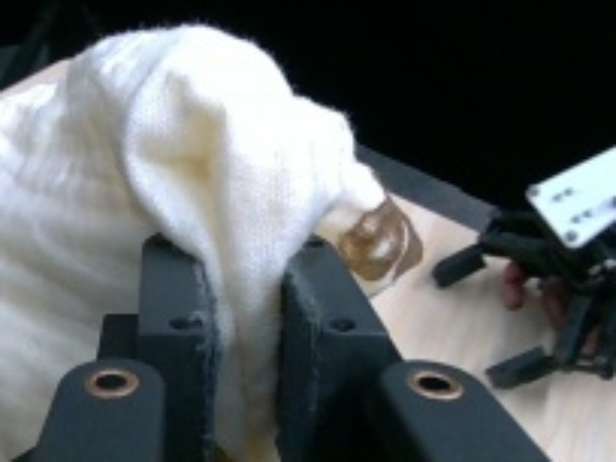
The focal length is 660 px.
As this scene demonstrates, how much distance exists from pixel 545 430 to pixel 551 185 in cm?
16.1

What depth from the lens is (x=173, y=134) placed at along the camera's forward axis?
0.096 meters

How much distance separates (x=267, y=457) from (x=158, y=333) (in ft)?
0.101

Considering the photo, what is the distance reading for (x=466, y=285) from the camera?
561 millimetres

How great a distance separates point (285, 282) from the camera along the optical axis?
3.72 inches

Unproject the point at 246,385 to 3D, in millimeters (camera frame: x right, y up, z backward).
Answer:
(-9, -22, -95)

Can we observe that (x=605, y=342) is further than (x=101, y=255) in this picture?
Yes

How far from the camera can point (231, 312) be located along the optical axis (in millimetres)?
95

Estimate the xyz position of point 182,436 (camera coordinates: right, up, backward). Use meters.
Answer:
(-0.015, -0.025, -0.079)

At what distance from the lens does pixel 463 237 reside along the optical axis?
61.4cm

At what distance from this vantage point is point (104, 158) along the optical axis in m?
0.116

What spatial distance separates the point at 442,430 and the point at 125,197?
2.66 inches

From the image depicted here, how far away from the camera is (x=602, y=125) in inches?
35.42

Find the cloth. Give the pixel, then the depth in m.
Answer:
(140,194), 0.095 m

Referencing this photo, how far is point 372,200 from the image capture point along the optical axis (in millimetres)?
129

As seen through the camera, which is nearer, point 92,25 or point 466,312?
point 466,312

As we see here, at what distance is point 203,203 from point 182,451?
35 millimetres

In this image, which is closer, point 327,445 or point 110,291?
point 327,445
